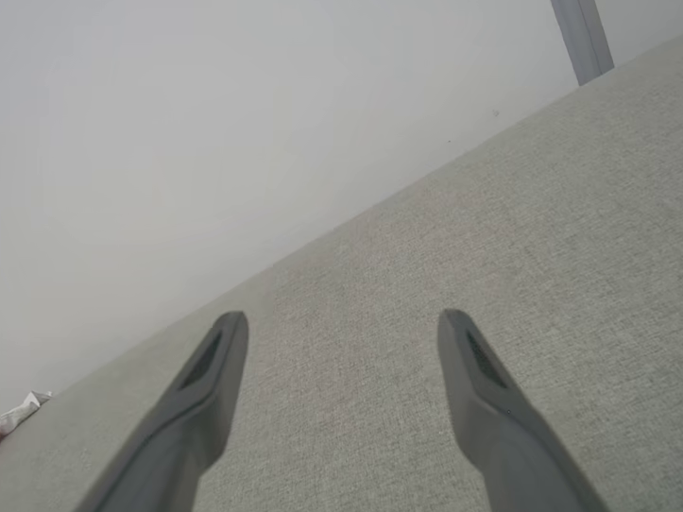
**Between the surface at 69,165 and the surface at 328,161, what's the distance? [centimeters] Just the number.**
33.6

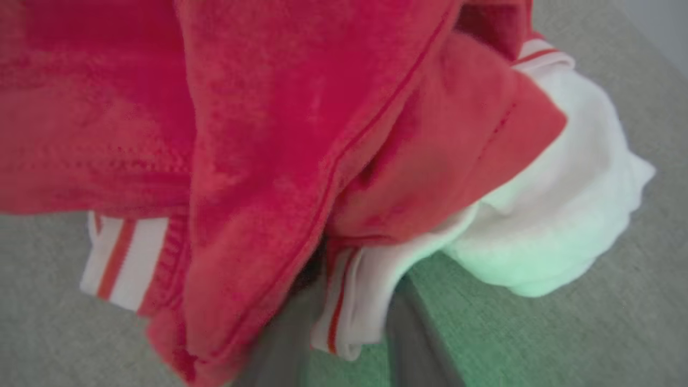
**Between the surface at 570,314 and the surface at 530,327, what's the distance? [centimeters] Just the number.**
2.0

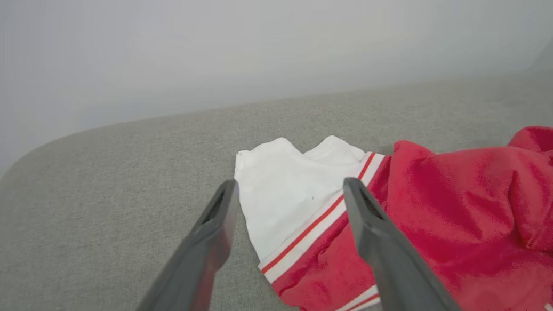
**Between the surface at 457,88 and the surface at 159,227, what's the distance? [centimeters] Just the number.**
44.1

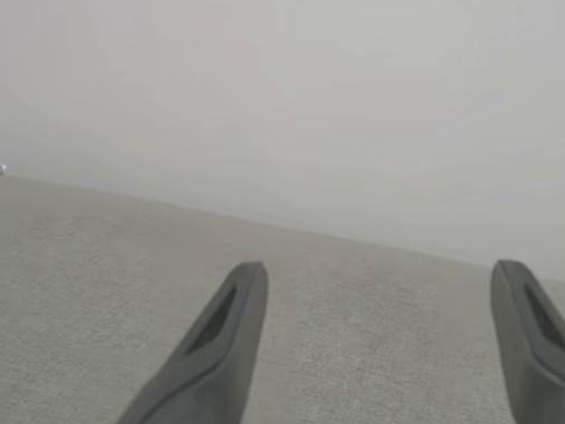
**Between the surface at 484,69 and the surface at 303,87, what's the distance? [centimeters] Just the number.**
20.2

